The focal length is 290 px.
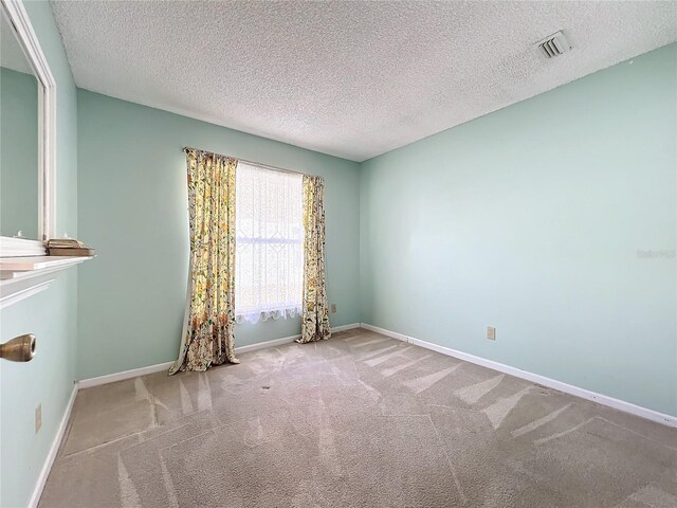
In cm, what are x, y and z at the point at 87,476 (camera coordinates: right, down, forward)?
(-127, 113, 147)

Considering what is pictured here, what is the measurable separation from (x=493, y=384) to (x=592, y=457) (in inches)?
33.6

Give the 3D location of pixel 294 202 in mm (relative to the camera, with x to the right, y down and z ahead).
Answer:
(-546, -639, 3602)

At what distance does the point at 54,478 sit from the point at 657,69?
430cm

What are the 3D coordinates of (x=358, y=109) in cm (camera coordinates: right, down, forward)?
(18, -136, 272)

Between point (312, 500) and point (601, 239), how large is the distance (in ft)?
8.43

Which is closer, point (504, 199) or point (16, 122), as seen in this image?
point (16, 122)

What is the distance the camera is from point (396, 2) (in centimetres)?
156

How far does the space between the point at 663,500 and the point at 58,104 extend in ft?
12.5

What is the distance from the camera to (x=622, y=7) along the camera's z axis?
1612 millimetres

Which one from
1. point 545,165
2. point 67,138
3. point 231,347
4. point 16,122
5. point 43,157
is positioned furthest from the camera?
point 231,347

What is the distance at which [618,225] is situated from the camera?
6.87 feet

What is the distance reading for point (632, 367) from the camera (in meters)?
2.04

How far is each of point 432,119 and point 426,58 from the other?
3.25ft

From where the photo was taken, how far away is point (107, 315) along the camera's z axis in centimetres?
248

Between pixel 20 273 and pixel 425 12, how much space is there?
6.92 feet

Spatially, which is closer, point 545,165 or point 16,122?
point 16,122

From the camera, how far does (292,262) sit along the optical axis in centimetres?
360

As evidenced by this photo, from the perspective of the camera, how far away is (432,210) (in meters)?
3.38

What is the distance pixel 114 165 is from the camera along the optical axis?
2510mm

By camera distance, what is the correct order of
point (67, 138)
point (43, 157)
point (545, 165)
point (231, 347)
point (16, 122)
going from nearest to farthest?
point (16, 122), point (43, 157), point (67, 138), point (545, 165), point (231, 347)

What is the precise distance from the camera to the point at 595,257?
220cm
